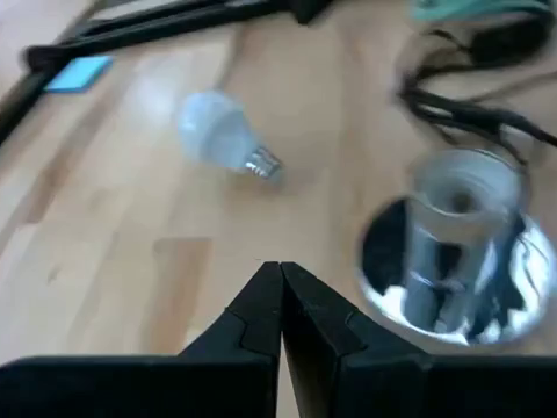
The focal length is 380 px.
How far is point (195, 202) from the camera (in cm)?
30.9
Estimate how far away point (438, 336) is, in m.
0.19
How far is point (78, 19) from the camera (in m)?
0.71
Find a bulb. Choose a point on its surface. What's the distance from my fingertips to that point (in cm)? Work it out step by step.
Where the fingertips would meet: pixel (280, 278), depth ~ 11.0 cm
Bulb: pixel (221, 141), depth ~ 27.3 cm
Forward = object depth - fingertip depth = 27.3 - 11.0 = 16.3 cm
Right of the fingertips ~ -2.8 cm
Down from the fingertips ~ -7.1 cm
Total distance = sqrt(forward**2 + right**2 + down**2) = sqrt(16.3**2 + (-2.8)**2 + (-7.1)**2) = 18.0 cm
